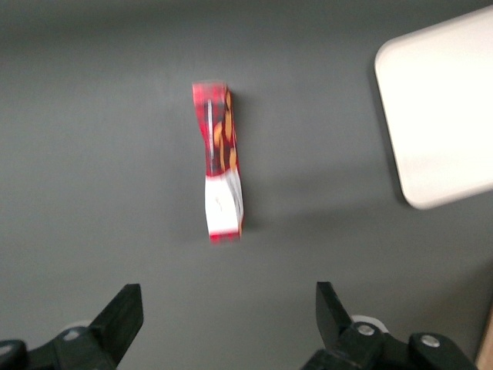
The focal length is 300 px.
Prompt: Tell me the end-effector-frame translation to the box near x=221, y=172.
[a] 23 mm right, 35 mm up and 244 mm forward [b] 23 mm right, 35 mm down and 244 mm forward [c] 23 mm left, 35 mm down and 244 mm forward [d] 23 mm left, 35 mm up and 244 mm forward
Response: [d]

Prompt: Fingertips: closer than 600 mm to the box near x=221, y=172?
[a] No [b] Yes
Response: [b]

